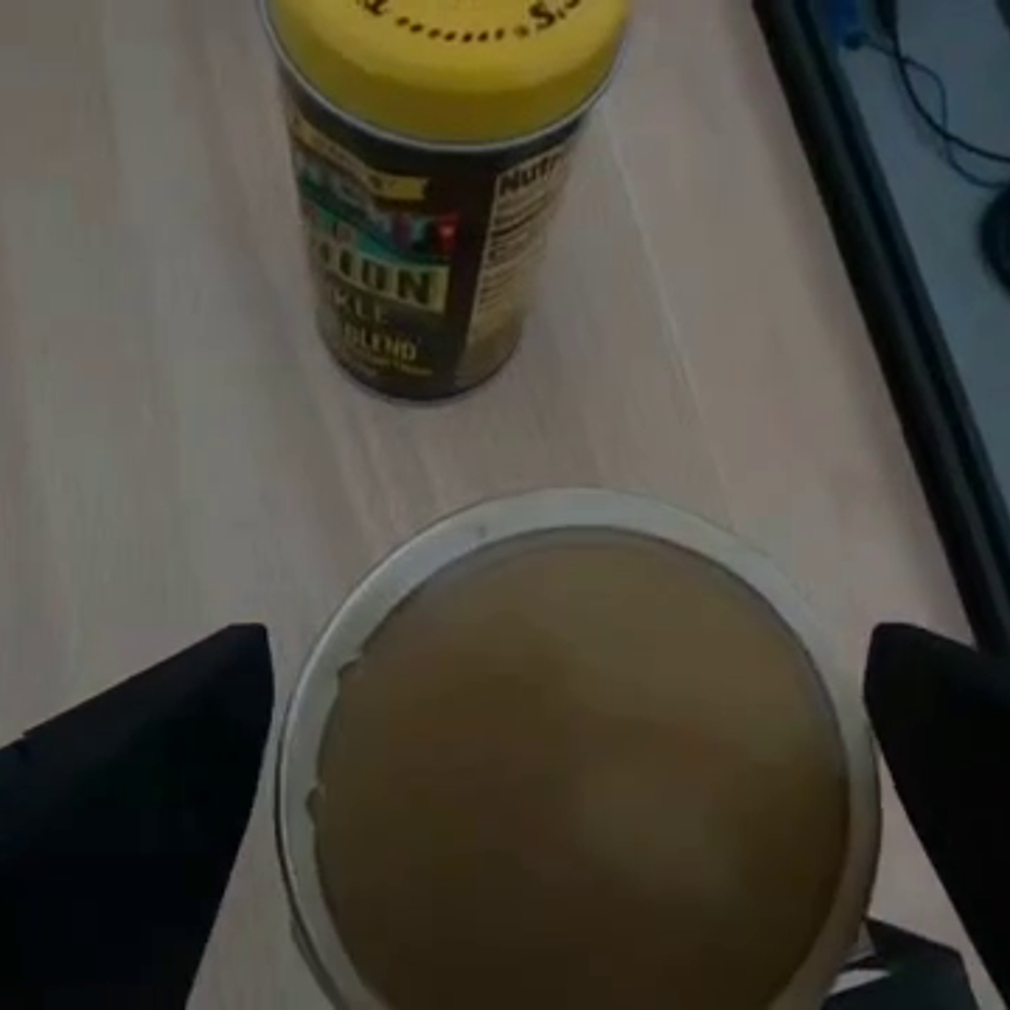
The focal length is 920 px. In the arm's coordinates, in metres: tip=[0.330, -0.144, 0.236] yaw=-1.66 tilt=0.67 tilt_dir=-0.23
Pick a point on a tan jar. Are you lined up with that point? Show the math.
Tan jar: pixel (576, 756)
Spot straight below the gripper: (573, 664)
Gap right in the picture ≈ -0.002 m
Gap up in the picture ≈ -0.011 m
Picture right, in the arm's axes = (cos(yaw), sin(yaw)) = (cos(-1.66), sin(-1.66)) = (-0.089, -0.996)
Picture up, in the arm's axes = (-sin(yaw), cos(yaw)) = (0.996, -0.089)
Move = gap right × picture right + gap up × picture up = -0.002 × (-0.089, -0.996) + (-0.011) × (0.996, -0.089) = (-0.011, 0.003) m
New position = tip + move = (0.330, -0.144) + (-0.011, 0.003) = (0.319, -0.141) m
Distance to move = √((-0.011)² + 0.003²) = 0.011 m
Lined up (within 0.02 m)? 0.011 < 0.02, so yes
